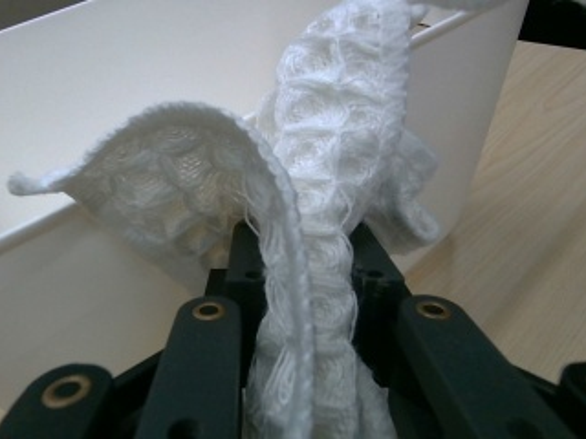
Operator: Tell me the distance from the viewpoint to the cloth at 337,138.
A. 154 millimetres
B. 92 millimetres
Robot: B.
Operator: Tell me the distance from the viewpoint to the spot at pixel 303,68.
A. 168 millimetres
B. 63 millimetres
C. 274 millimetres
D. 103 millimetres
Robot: D.
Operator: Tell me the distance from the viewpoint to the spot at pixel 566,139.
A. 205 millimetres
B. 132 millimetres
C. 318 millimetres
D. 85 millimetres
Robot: C.
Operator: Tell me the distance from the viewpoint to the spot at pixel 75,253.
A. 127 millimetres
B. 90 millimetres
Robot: B.
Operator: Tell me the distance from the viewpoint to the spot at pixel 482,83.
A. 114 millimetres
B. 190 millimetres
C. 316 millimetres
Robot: B.
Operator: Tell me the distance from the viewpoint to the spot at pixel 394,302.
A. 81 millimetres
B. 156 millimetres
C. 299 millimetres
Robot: A.
